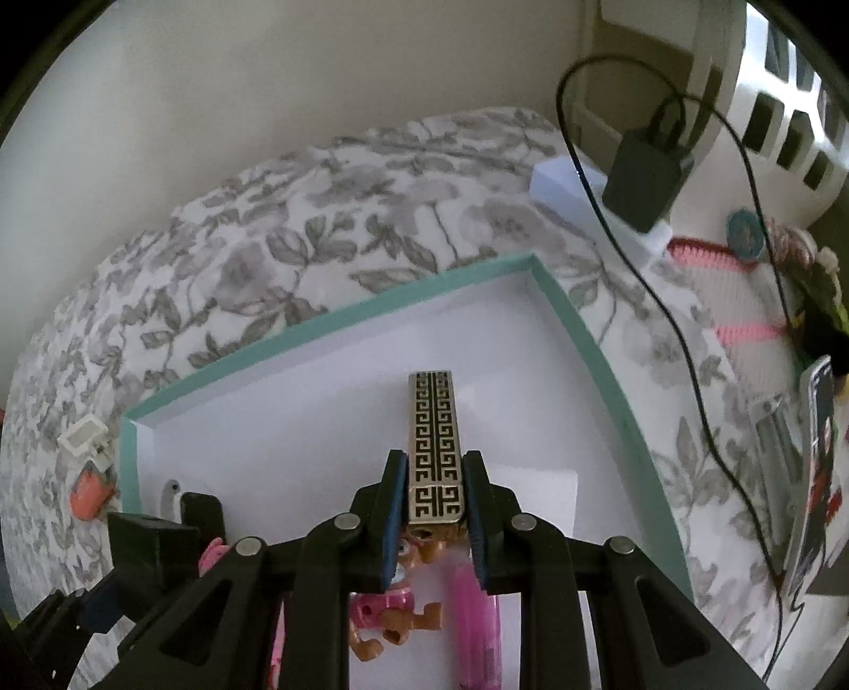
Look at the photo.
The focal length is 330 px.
**Question:** Need depth of the gold lighter from the camera.
**Answer:** approx. 12.0 cm

**Question:** I'm curious how wide the gold lighter is.
**Answer:** approx. 1.9 cm

